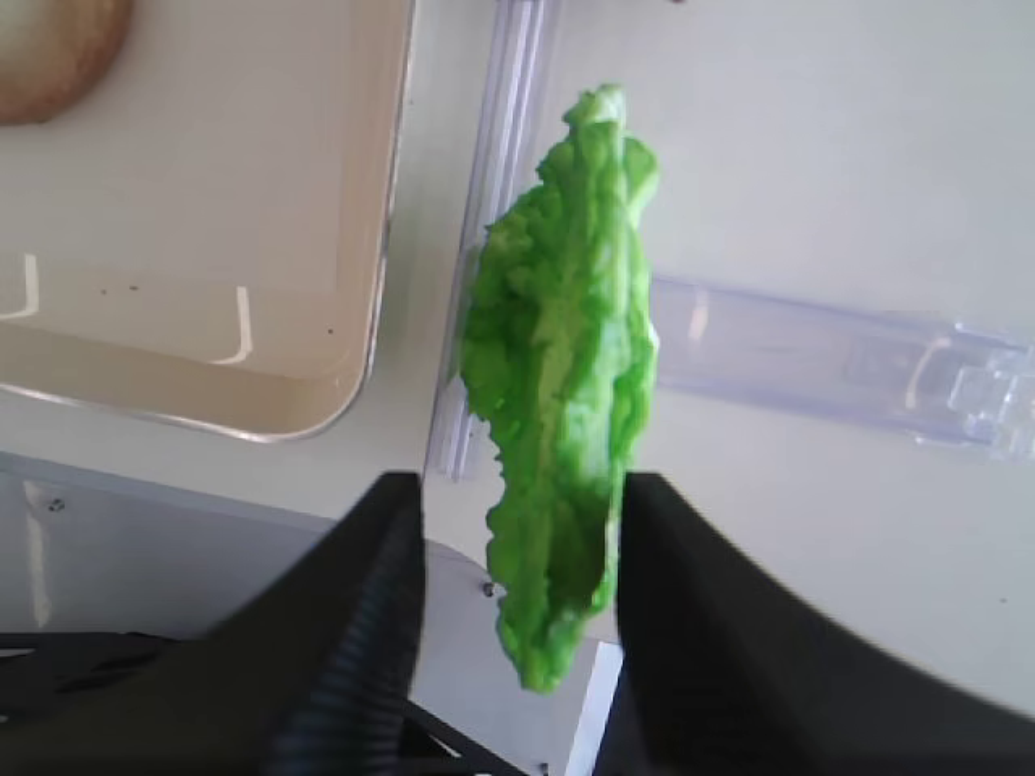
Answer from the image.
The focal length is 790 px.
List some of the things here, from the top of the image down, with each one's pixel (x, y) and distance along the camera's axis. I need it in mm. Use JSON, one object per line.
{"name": "clear plastic strip", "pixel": [521, 28], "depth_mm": 212}
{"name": "brown round object", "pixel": [52, 52], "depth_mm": 208}
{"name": "beige plastic tray", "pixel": [198, 241], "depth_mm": 236}
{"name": "clear plastic container", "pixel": [927, 379], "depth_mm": 235}

